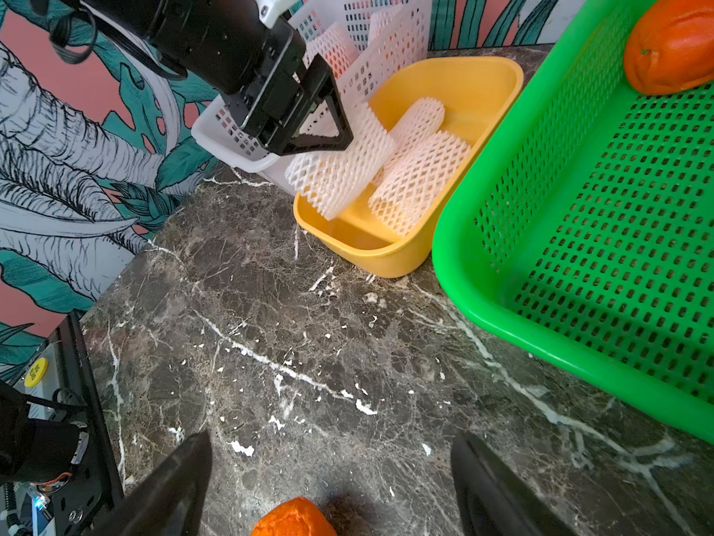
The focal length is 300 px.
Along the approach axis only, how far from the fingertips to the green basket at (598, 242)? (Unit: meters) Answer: 0.166 meters
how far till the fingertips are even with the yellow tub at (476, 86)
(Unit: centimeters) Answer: 32.4 centimeters
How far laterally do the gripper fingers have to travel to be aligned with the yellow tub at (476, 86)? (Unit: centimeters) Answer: Right: 16.1 centimeters
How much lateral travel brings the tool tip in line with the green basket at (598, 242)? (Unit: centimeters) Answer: Right: 21.5 centimeters
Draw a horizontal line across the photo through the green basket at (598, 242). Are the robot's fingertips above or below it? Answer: Below
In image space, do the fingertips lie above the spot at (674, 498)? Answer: Yes
